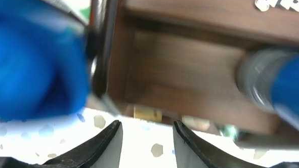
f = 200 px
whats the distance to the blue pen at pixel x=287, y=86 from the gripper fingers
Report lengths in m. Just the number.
0.096
